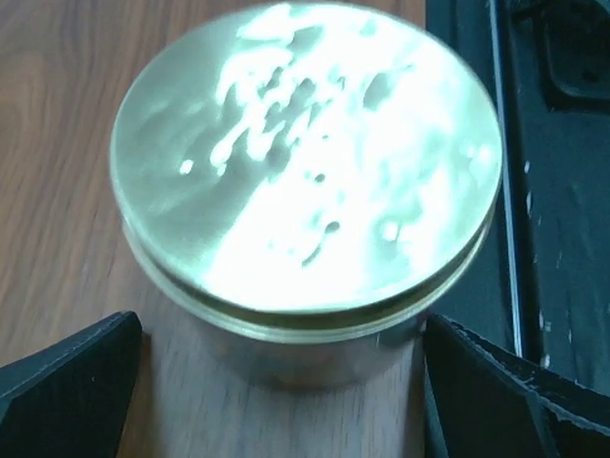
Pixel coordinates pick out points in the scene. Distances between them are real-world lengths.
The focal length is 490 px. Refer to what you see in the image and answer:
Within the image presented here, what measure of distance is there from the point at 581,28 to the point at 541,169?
70 mm

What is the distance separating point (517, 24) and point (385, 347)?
16.2 cm

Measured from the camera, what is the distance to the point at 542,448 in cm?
7.5

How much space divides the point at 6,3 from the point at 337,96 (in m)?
0.206

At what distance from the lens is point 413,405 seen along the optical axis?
141mm

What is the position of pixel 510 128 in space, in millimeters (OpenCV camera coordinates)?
(82, -40, 196)

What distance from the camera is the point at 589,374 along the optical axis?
0.142m

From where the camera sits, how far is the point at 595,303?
5.99 inches

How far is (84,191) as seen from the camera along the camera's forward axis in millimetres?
178

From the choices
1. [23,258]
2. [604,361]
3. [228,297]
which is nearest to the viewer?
[228,297]

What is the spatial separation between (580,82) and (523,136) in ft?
0.104

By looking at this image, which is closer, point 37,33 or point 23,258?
point 23,258

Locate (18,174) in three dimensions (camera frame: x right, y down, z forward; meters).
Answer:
(-0.106, -0.020, 0.182)

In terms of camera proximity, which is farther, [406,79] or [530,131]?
[530,131]

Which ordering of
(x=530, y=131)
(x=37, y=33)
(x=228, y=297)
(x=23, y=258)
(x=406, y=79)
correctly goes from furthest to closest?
(x=37, y=33)
(x=530, y=131)
(x=23, y=258)
(x=406, y=79)
(x=228, y=297)

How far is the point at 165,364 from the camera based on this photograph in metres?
0.147

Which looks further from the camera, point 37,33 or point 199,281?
point 37,33

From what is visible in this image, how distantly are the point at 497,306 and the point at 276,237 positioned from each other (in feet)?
0.324

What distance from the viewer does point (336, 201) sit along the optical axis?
9.4 centimetres

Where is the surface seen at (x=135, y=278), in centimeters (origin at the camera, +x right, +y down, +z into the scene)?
(-5.6, 1.6, 16.1)

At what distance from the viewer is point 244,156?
0.327 ft

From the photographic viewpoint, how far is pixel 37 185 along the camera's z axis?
0.589 ft
